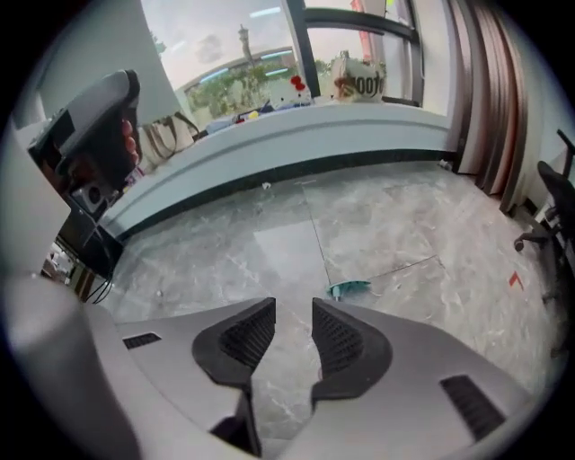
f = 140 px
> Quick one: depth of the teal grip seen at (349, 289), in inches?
~13.3 inches.
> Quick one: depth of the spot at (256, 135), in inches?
~24.0 inches.
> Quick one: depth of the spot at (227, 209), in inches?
~28.7 inches.
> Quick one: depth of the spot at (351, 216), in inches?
~20.3 inches.
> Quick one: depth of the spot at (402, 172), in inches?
~26.2 inches.
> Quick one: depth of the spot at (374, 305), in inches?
~11.6 inches.
